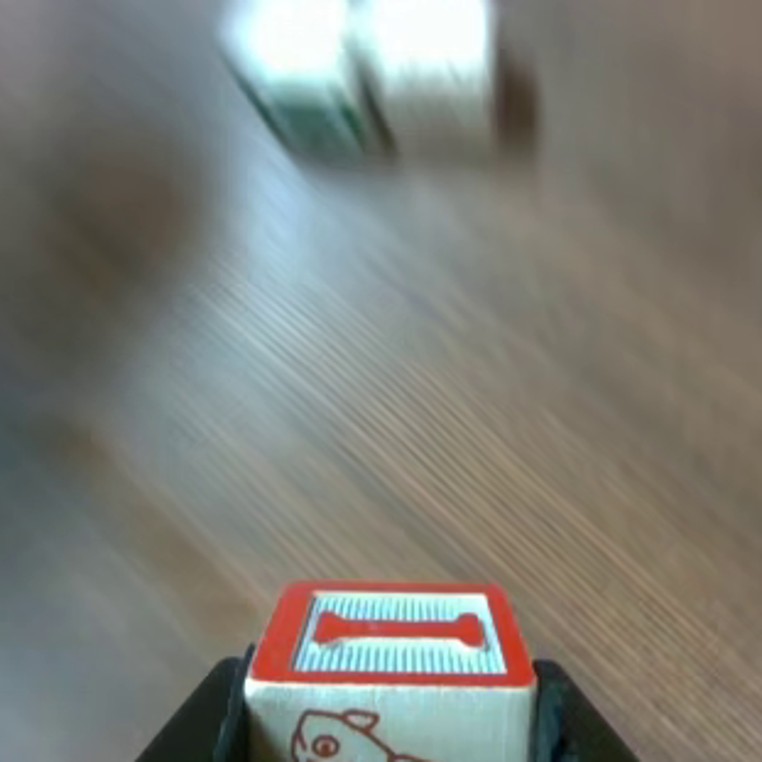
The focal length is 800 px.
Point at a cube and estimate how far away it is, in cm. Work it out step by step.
Location: (390, 677)
Edges: (251, 716), (532, 716)
Apparent size = 532 - 251 = 281 px
True size: about 2.9 cm
Depth = focal length * true size / apparent size = 800 * 2.9 / 281 = 8.3 cm
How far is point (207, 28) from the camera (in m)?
0.258
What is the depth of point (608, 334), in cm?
21.5
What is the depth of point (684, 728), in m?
0.192
